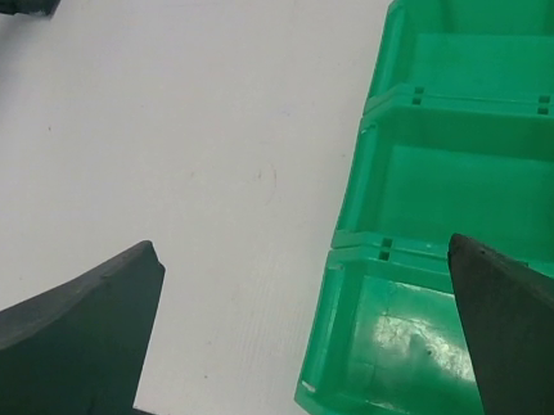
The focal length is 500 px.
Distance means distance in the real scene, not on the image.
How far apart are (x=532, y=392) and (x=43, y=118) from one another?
25.85 inches

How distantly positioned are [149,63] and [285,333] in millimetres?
359

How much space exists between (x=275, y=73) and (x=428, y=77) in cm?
16.0

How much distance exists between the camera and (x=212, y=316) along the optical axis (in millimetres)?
469

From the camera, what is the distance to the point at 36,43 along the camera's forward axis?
690 mm

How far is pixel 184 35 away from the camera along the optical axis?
59.2 centimetres

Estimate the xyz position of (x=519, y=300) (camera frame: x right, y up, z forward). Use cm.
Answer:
(4.9, -1.9, 9.8)

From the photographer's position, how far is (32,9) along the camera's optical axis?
686 millimetres

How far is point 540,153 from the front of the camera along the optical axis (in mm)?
383

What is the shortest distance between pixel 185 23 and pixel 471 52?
1.094 ft

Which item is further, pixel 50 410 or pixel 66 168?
pixel 66 168

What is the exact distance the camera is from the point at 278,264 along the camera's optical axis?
1.511ft

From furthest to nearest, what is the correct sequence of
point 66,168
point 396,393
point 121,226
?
1. point 66,168
2. point 121,226
3. point 396,393

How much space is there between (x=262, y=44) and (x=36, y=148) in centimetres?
30.8

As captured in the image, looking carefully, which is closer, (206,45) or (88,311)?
(88,311)

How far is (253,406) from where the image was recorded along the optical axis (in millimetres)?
430

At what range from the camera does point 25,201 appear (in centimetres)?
60.4

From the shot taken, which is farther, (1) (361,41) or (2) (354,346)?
(1) (361,41)

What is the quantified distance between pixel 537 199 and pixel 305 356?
223 millimetres

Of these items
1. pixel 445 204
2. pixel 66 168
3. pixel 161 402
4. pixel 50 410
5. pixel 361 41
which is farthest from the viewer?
pixel 66 168

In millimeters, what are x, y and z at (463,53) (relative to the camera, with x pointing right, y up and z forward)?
(174, 144, 450)

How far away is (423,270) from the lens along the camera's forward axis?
1.091 feet

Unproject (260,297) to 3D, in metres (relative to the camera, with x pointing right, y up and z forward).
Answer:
(-0.014, -0.081, 0.457)
